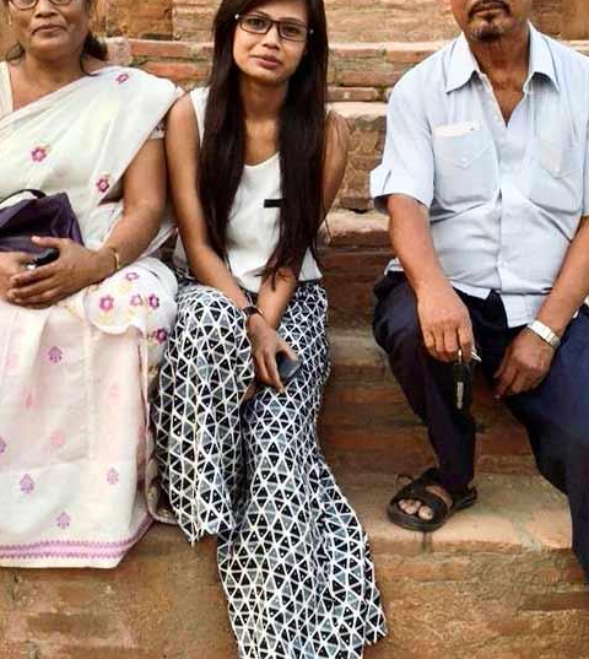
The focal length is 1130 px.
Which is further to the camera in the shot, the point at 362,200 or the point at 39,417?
the point at 362,200

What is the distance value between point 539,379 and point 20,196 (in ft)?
4.45

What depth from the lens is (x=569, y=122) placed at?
111 inches

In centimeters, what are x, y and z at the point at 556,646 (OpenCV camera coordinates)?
(64, 77, 278)

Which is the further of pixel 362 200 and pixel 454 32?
pixel 454 32

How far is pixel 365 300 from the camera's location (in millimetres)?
3442

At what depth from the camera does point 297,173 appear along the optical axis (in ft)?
9.45

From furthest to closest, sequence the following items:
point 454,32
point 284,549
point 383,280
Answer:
point 454,32 > point 383,280 > point 284,549

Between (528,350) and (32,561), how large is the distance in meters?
1.27

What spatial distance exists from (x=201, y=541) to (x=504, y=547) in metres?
0.73

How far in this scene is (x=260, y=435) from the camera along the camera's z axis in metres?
2.60

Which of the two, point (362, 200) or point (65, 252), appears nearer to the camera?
point (65, 252)

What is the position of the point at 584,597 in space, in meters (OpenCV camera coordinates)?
(0.70, 0.65, 2.77)

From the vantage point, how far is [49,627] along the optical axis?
2.69 m

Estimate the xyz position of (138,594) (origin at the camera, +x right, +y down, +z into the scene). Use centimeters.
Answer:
(-37, 63, 269)

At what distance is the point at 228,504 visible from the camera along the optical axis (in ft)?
8.39

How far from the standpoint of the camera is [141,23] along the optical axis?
7160 mm

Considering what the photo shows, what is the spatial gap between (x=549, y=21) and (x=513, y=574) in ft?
18.3

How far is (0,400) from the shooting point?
101 inches

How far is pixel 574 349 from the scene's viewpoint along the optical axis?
2729 mm

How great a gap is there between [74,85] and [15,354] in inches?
30.0

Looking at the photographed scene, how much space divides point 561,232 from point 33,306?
1.32 meters

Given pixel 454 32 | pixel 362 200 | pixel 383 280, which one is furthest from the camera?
pixel 454 32
